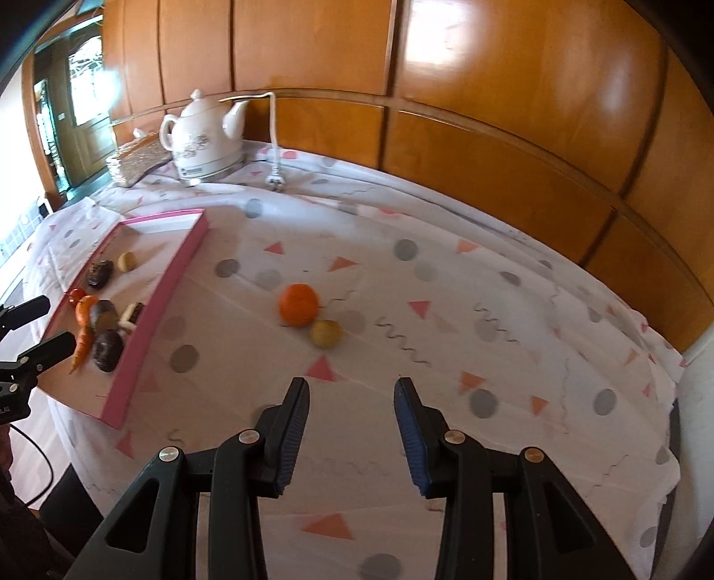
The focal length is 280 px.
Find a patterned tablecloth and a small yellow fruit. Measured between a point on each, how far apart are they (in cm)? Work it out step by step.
Patterned tablecloth: at (446, 312), depth ≈ 28.5 cm
Small yellow fruit: at (325, 333), depth ≈ 23.5 cm
Gap across the image ≈ 12.6 cm
Depth gap = 28.5 − 23.5 = 5.0 cm
Total distance = √(gap across the image² + depth gap²) = √(12.6² + 5.0²) = 13.6 cm
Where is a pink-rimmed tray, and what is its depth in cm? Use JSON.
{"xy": [187, 254], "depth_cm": 29.1}
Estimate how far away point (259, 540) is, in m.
0.043
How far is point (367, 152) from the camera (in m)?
0.418
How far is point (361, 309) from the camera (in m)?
0.279
